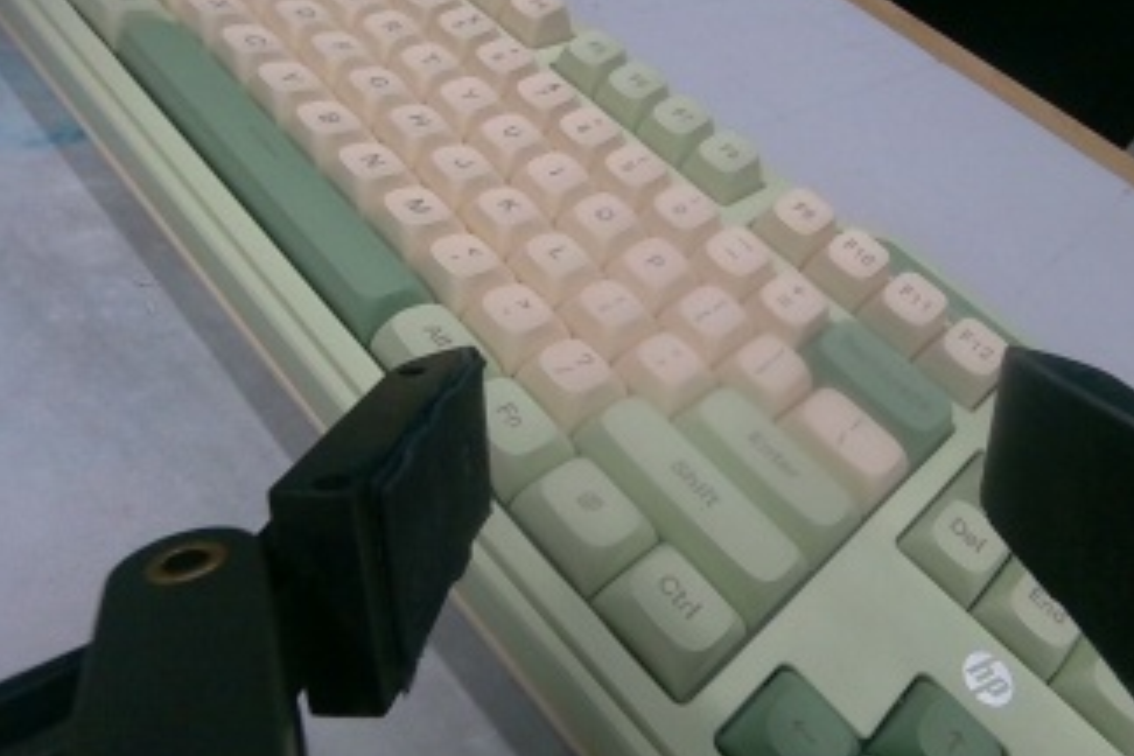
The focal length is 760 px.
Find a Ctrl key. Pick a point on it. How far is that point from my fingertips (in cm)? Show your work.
Where the fingertips would meet: pixel (737, 418), depth ~ 11.2 cm
Ctrl key: pixel (659, 607), depth ~ 12.9 cm
Forward = object depth - fingertip depth = 12.9 - 11.2 = 1.7 cm
Right of the fingertips ~ -1.2 cm
Down from the fingertips ~ 3.3 cm
Distance = sqrt(forward**2 + right**2 + down**2) = sqrt(1.7**2 + (-1.2)**2 + 3.3**2) = 3.9 cm
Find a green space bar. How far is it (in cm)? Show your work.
Pixel: (330, 243)
Opposite edges: (239, 198), (297, 147)
Size in the image = sqrt((297 - 239)**2 + (198 - 147)**2) = 77 px
True size ~ 1.8 cm
Depth = focal length * true size / size in the image = 760 * 1.8 / 77 = 17.8 cm
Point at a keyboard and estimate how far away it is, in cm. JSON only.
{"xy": [428, 173], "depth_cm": 18.8}
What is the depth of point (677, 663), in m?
0.127
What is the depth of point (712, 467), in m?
0.150
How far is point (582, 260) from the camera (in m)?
0.178
